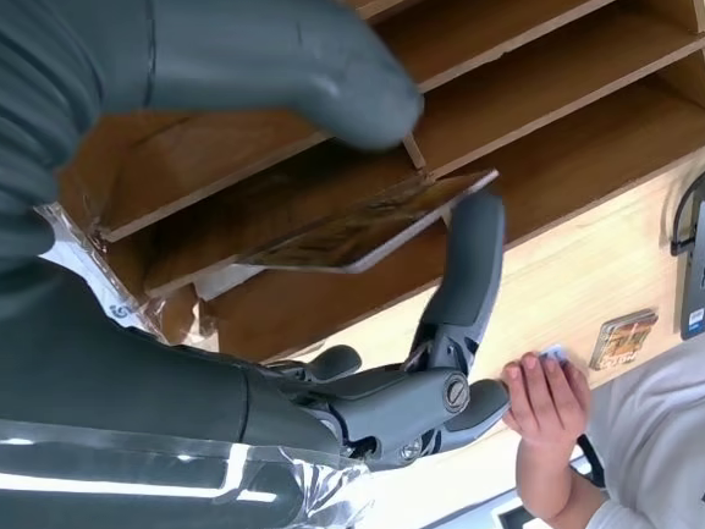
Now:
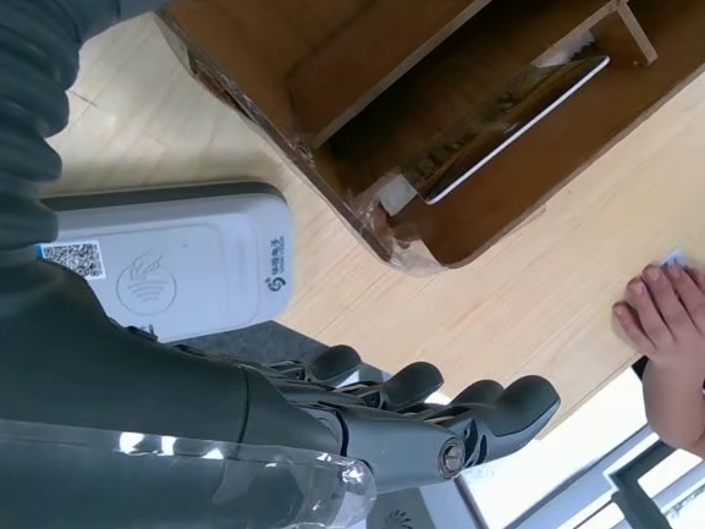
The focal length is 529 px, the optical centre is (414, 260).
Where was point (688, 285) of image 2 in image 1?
[560, 380]
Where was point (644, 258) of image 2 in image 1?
[526, 345]
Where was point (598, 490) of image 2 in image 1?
[484, 528]
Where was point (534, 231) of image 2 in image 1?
[415, 305]
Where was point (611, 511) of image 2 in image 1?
out of view
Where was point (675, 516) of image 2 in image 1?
out of view
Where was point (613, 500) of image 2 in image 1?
out of view
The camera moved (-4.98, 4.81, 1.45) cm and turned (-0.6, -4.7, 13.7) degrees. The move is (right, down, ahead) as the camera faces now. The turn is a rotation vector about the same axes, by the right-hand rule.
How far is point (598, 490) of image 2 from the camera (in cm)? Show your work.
Same point in image 1: (484, 528)
Lens distortion: small
Without the rotation = (484, 528) rotated by (0.6, 4.7, -13.7) degrees = (590, 497)
Disparity in x = 590 − 598 = -8 px, too small to triangulate
Depth ≈ 319.0 cm
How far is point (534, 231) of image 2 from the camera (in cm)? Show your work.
Same point in image 1: (415, 305)
Lens distortion: small
Without the rotation = (415, 305) rotated by (0.6, 4.7, -13.7) degrees = (468, 293)
Disparity in x = 468 − 534 = -66 px
Pixels from centre = 468 − 414 = 54 px
Depth = (focal length × move right − pixels from centre × move ahead) / disparity = (529 × (-4.98) − 54 × 1.45) / (-66) = (-2634.42 − 78.3) / (-66) = -2712.72 / (-66) = 41.1 cm
